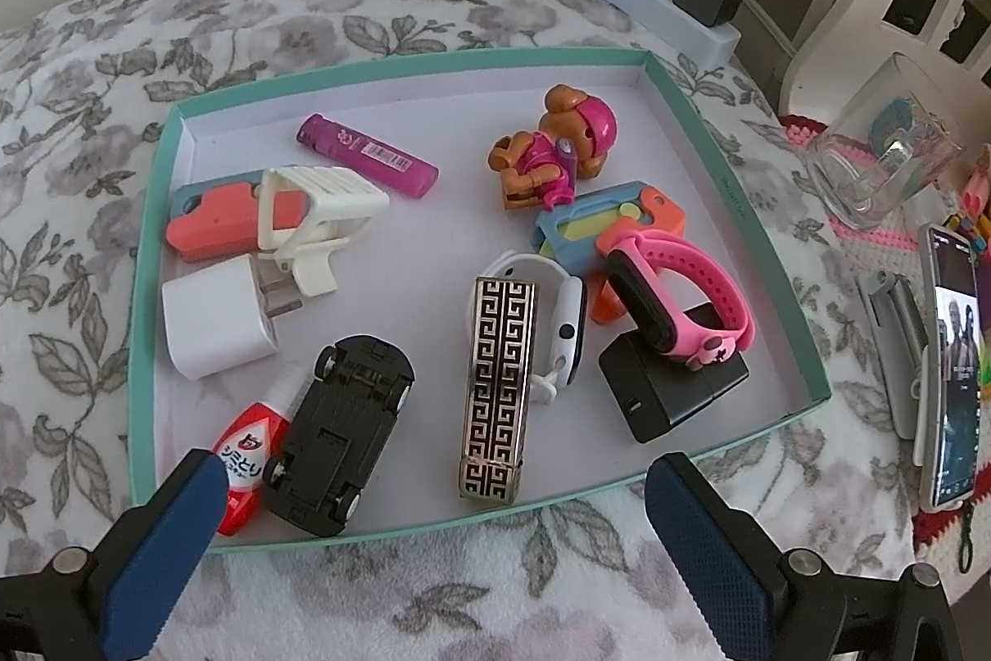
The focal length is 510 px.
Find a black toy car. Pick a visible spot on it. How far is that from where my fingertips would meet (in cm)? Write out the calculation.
Where the fingertips would meet: pixel (436, 445), depth: about 12.9 cm
Black toy car: pixel (342, 438), depth: about 17.1 cm
Forward = object depth - fingertip depth = 17.1 - 12.9 = 4.2 cm
Right of the fingertips: about -3.3 cm
Down from the fingertips: about 1.0 cm
Total distance = sqrt(forward^2 + right^2 + down^2) = sqrt(4.2^2 + (-3.3)^2 + 1.0^2) = 5.4 cm
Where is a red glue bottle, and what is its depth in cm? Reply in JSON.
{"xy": [248, 467], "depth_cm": 17.2}
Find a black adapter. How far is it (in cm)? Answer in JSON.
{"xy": [670, 389], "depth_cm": 17.4}
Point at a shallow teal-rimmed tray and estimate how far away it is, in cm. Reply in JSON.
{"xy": [142, 303], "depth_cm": 19.5}
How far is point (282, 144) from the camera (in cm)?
26.5
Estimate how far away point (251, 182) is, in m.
0.23
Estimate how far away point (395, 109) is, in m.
0.28
